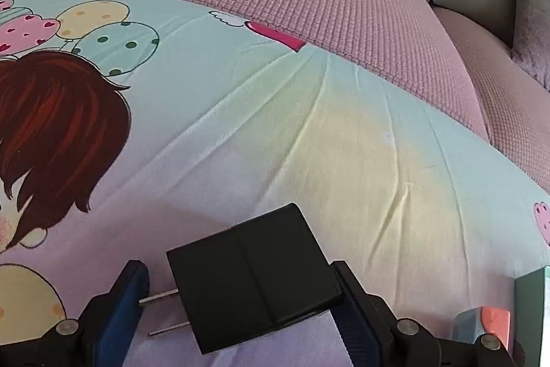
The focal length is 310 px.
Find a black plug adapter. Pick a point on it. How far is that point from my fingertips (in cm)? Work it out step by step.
Where the fingertips would meet: at (233, 266), depth ≈ 13.1 cm
Black plug adapter: at (253, 278), depth ≈ 9.5 cm
Forward = object depth - fingertip depth = 9.5 - 13.1 = -3.6 cm
Right of the fingertips ≈ 0.6 cm
Down from the fingertips ≈ -0.6 cm
Distance = sqrt(forward^2 + right^2 + down^2) = sqrt((-3.6)^2 + 0.6^2 + (-0.6)^2) = 3.7 cm
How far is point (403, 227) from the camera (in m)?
0.158
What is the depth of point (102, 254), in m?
0.122
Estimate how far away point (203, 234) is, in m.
0.136
